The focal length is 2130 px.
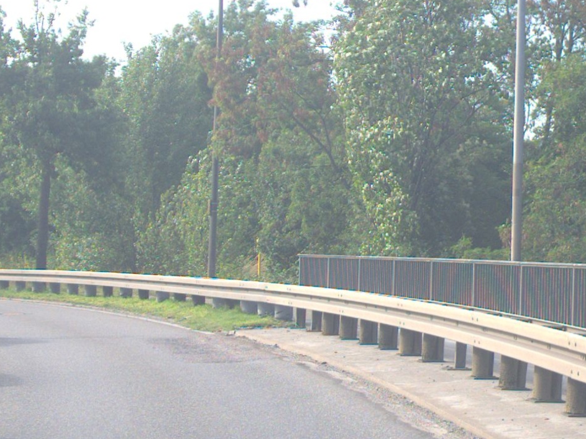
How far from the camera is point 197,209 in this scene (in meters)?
67.0

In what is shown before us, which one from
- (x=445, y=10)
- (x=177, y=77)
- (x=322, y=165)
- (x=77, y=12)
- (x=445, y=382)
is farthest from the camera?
(x=177, y=77)

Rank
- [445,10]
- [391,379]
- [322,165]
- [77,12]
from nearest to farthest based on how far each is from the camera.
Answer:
1. [391,379]
2. [445,10]
3. [322,165]
4. [77,12]

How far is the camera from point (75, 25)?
5904 cm

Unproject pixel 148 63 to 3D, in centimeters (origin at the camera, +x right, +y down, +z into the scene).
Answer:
(-490, -530, 7289)

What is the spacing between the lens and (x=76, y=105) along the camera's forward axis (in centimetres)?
5674

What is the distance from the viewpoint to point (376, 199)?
145 feet

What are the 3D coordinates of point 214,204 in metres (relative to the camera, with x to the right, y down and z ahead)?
(-2.41, -0.45, 65.32)

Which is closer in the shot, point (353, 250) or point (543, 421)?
point (543, 421)

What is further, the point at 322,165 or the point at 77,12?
the point at 77,12

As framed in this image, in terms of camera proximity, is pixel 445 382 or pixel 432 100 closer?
pixel 445 382

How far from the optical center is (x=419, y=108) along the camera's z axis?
3852cm

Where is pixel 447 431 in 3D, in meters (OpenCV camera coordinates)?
(1.13, 1.54, 15.54)

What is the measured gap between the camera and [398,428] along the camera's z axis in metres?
15.9

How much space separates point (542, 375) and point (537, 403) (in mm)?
1664

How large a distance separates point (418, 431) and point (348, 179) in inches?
1238

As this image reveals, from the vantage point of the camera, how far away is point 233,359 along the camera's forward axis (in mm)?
24791

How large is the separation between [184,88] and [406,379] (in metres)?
51.0

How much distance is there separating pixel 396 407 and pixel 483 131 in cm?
3088

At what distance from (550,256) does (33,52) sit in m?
27.6

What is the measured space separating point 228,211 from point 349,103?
909 inches

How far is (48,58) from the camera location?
56.8 meters

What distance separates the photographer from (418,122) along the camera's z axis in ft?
124
